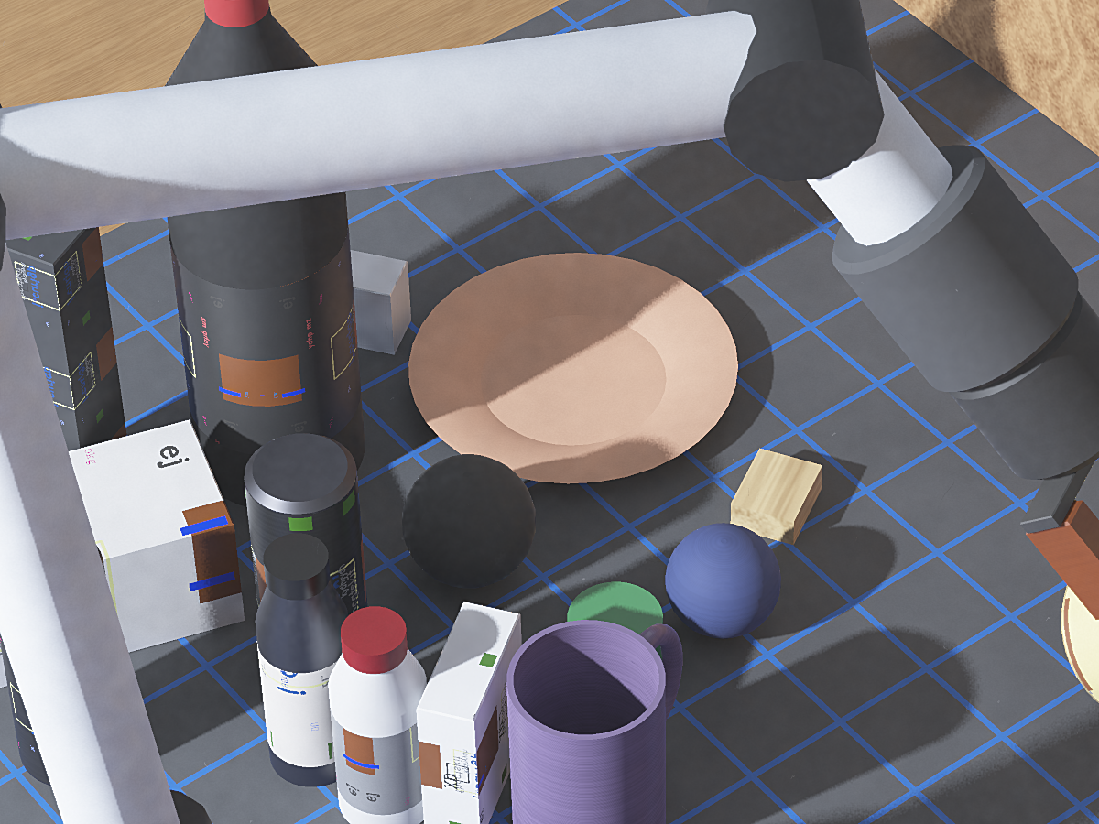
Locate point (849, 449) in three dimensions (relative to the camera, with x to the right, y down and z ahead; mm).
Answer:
(155, 20, 2113)

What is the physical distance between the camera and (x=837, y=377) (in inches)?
84.67

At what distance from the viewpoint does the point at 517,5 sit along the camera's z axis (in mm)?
3385

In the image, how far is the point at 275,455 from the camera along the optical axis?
1.931 meters

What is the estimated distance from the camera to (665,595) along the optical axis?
2044mm

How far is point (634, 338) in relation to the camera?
216.9 cm

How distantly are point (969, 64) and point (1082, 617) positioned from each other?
2.504 ft

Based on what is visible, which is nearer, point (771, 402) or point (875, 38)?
point (771, 402)

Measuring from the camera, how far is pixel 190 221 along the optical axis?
1964 millimetres

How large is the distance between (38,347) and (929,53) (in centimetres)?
60.4

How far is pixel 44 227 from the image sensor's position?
1.397m

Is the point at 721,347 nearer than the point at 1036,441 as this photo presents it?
No

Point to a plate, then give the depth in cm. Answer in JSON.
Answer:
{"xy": [573, 367], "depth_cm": 215.4}

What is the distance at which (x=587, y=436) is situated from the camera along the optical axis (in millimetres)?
2118

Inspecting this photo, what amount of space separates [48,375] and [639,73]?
62.2 centimetres

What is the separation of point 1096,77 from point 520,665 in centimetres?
56.0

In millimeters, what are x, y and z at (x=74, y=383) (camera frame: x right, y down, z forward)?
(-232, -14, 2000)

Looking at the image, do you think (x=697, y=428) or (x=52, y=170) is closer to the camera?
(x=52, y=170)
